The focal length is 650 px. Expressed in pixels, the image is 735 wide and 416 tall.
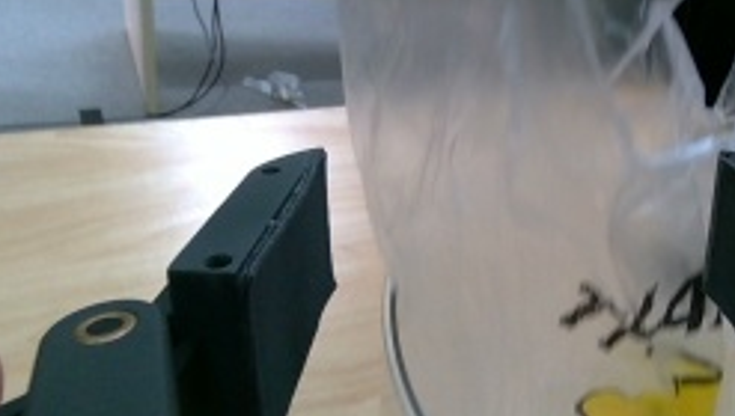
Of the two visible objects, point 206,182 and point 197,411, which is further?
point 206,182

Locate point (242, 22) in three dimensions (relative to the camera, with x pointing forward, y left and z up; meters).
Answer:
(2.272, 0.422, 0.644)

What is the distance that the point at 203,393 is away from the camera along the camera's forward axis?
0.076 metres

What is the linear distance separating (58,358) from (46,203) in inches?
15.25

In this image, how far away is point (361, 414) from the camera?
0.321 m

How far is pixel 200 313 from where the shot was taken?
0.073 metres

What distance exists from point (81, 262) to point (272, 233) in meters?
0.335

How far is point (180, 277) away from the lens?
7.2cm

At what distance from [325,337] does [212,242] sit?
285 millimetres

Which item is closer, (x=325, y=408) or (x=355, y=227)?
(x=325, y=408)

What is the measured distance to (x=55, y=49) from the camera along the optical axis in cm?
194.1

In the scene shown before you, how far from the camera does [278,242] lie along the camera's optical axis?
8.0 centimetres

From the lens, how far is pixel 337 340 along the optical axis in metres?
0.355

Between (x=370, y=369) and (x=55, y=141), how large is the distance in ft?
0.915

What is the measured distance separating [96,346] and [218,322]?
0.038ft

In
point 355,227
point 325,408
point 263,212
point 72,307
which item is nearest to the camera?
point 263,212

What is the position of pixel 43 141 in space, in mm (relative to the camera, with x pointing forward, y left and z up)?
(468, 215, 46)

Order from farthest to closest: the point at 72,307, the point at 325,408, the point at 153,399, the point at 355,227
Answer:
the point at 355,227
the point at 72,307
the point at 325,408
the point at 153,399

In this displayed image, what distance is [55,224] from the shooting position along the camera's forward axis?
1.327 feet

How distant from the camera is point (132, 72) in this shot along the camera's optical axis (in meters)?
1.886

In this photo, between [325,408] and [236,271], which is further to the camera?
[325,408]

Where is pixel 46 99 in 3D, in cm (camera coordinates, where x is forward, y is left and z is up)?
(173.3, 79.4, 27.7)

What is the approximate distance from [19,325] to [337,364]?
0.506 ft
